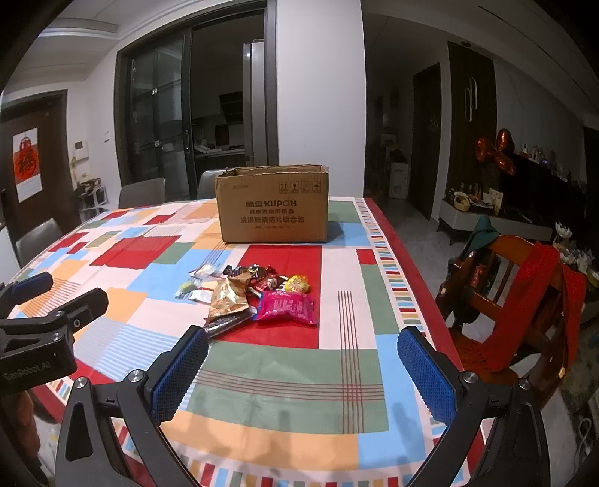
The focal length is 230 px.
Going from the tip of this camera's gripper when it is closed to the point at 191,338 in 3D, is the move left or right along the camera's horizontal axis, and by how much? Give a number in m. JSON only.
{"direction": "left", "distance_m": 0.052}

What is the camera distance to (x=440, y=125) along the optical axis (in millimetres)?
2034

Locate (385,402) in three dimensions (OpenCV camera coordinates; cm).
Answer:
(8.4, 14.7, 19.2)

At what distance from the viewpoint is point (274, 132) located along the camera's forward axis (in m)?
1.397

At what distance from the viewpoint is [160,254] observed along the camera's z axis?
1.545 feet

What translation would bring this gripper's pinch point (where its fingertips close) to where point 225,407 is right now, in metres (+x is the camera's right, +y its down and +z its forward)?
(-0.080, 0.116, 0.060)

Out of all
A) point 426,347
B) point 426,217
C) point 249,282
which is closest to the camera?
point 426,347

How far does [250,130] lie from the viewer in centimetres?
162.4

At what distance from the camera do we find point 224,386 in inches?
8.36

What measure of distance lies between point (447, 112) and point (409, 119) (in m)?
1.284

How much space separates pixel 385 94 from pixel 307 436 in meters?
4.372

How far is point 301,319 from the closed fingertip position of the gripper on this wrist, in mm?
165

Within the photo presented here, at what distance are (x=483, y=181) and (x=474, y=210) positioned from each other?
0.520 meters

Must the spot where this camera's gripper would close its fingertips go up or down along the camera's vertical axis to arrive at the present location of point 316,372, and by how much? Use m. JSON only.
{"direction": "down", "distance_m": 0.089}

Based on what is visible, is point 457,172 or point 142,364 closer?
point 142,364

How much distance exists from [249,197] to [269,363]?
32.6 centimetres

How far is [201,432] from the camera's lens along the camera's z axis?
0.161 metres

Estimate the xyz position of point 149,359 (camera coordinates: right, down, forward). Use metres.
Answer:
(-0.198, 0.131, 0.229)

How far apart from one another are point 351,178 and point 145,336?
1.530 meters

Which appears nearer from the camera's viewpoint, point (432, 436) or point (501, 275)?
point (432, 436)

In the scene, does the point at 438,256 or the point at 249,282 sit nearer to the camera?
the point at 249,282

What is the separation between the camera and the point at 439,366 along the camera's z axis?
71 millimetres

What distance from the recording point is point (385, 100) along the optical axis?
3.123 m

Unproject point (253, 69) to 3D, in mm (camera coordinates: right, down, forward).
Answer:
(-384, -1449, 1304)

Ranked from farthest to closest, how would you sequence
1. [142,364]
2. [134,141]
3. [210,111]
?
[210,111] → [134,141] → [142,364]

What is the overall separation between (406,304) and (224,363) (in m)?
0.266

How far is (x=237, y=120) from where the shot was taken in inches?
129.44
